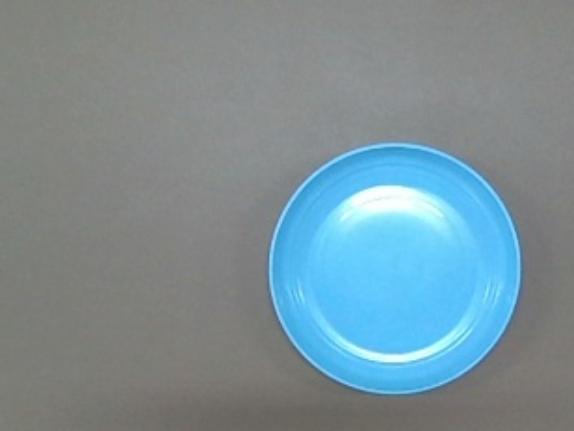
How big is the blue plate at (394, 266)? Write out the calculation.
Actual size: about 19.8 cm
Edges: (268, 269), (521, 269)
Apparent size = 521 - 268 = 253 px
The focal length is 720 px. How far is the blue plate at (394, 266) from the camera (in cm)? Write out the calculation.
Depth = focal length * actual size / apparent size = 720 * 19.8 / 253 = 56.3 cm
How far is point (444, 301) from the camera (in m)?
0.58
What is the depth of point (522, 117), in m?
0.58
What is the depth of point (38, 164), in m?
0.58
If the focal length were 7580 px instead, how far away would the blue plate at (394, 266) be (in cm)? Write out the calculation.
Depth = focal length * actual size / apparent size = 7580 * 19.8 / 253 = 593.2 cm
